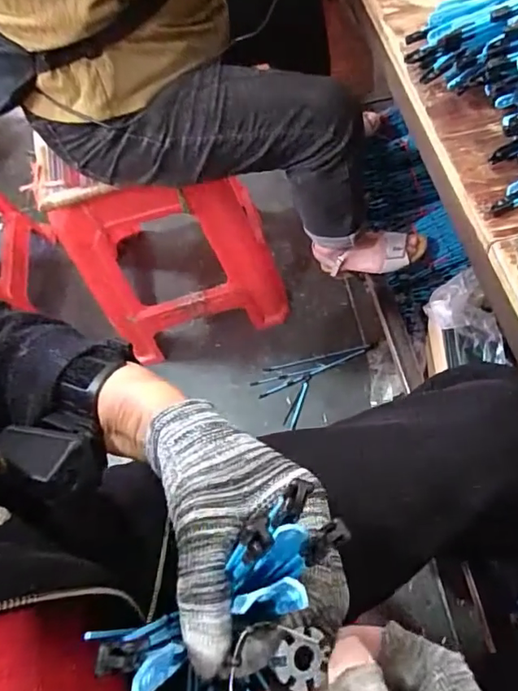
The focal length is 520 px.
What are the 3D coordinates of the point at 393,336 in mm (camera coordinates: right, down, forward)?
(280, -24, 1029)

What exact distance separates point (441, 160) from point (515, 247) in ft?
0.345

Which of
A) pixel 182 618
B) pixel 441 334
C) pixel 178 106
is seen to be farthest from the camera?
pixel 441 334

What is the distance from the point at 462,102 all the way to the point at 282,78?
1.196ft

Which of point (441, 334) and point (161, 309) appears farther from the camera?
point (161, 309)

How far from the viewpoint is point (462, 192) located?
393 mm

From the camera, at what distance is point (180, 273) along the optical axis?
4.662 feet

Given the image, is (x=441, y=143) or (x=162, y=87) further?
(x=162, y=87)

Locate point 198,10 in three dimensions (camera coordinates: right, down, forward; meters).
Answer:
(-0.078, -0.460, 0.693)

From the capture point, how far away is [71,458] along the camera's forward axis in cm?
30.8

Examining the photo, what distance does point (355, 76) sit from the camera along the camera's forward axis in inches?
50.38

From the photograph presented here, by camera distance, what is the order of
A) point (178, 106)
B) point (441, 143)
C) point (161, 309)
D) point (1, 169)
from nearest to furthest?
point (441, 143) < point (178, 106) < point (161, 309) < point (1, 169)

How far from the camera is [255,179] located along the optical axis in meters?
1.359

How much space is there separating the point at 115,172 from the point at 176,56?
17.6 centimetres

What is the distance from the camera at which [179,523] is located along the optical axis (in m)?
0.243

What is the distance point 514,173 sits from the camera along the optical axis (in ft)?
1.249

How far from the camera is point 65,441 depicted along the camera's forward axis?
1.033ft

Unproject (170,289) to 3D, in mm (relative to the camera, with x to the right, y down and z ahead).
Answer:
(-220, -163, 1435)

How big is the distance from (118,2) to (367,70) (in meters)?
0.929

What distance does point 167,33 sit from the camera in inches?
25.75

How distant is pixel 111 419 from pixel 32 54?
53.6 centimetres

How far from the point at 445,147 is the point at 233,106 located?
38.1 cm

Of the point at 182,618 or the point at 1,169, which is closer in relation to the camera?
the point at 182,618
